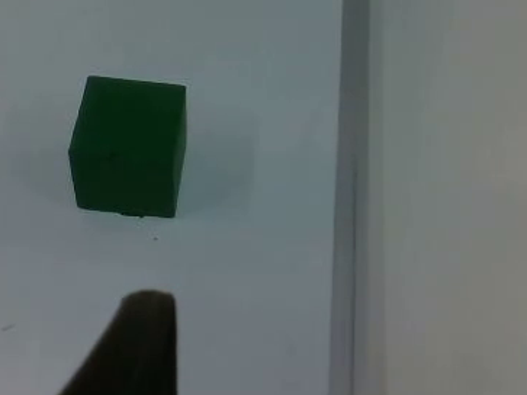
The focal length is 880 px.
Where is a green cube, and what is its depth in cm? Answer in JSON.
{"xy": [127, 145], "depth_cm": 41.2}
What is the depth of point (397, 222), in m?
0.45
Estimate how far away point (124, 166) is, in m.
0.41
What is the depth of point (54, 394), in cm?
38.5
